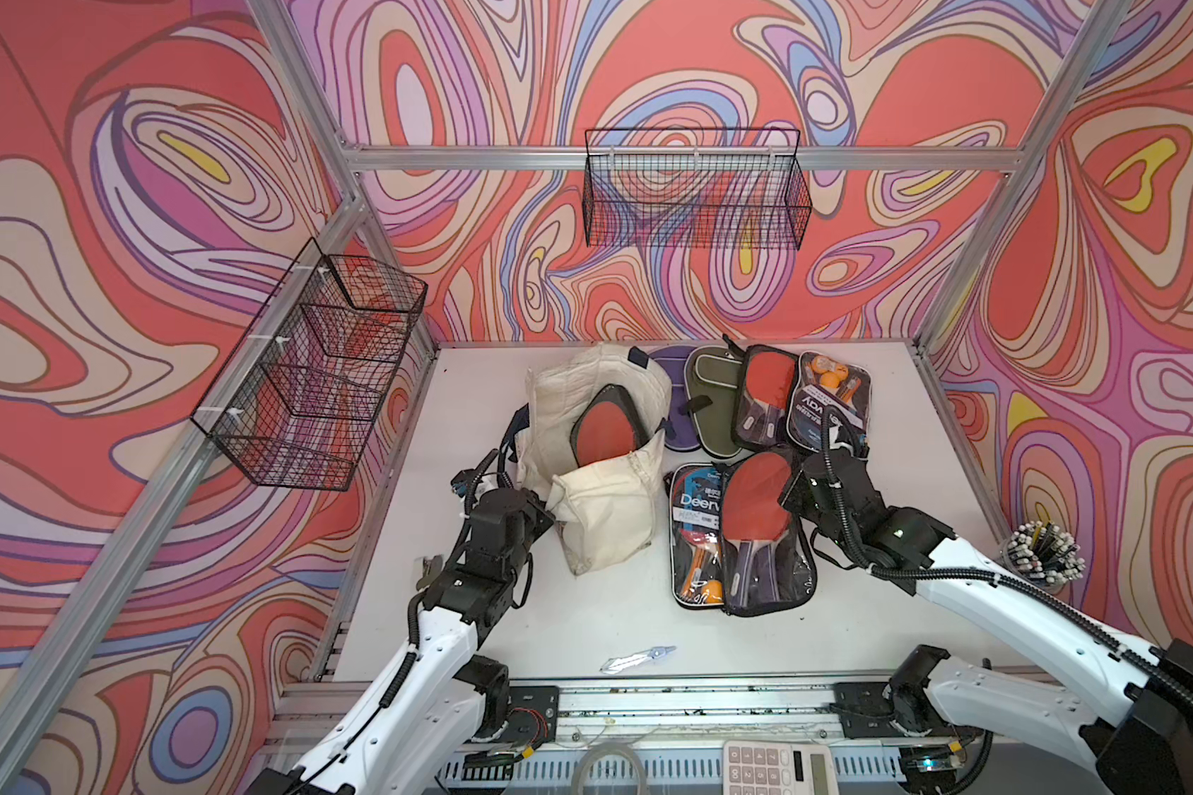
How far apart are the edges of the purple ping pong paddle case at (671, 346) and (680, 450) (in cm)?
26.8
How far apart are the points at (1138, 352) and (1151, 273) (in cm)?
10.7
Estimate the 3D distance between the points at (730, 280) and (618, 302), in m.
0.257
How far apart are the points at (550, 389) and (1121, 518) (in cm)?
89.8
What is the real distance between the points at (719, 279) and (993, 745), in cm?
91.3
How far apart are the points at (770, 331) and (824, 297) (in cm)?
14.6
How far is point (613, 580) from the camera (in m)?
0.877
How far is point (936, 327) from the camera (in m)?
1.206
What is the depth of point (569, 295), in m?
1.162
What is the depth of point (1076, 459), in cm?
81.5
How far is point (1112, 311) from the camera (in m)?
0.750
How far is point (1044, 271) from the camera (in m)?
0.870
